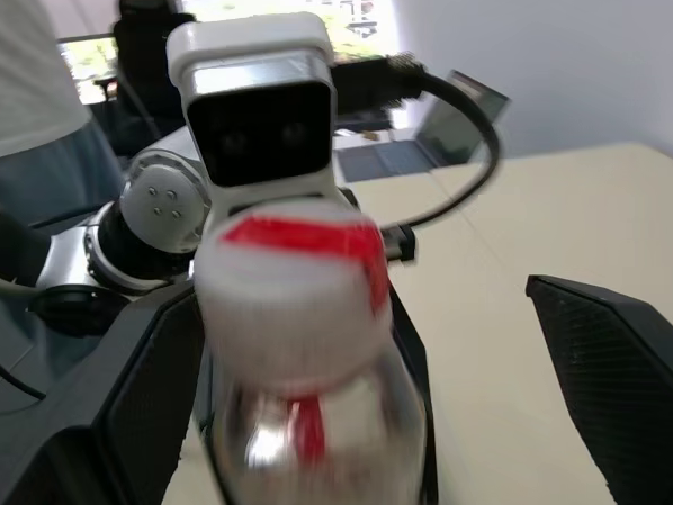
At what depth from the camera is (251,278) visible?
0.268ft

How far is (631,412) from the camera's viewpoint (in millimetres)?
69

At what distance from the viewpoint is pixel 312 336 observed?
80 millimetres

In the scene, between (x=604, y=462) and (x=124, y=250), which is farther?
(x=124, y=250)

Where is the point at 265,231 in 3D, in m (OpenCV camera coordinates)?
(-0.015, -0.004, 0.089)

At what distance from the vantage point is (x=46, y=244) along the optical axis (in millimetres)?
296

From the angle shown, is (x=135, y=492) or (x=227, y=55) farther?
(x=227, y=55)

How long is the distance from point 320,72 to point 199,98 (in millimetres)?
32

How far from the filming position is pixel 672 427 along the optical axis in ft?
0.202

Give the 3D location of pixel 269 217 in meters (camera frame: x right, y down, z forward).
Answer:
(-0.014, -0.007, 0.092)

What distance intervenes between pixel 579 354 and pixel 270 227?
6.4 cm

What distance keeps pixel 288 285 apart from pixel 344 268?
0.011 meters

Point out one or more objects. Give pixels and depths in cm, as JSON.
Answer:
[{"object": "cap", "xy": [295, 265], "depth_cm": 8.3}]

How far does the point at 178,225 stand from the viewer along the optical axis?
0.808 ft

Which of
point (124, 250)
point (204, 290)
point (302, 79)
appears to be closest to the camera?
point (204, 290)

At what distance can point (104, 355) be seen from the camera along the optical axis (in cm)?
6.6

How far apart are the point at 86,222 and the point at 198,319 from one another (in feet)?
0.863

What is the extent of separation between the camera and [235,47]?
117mm
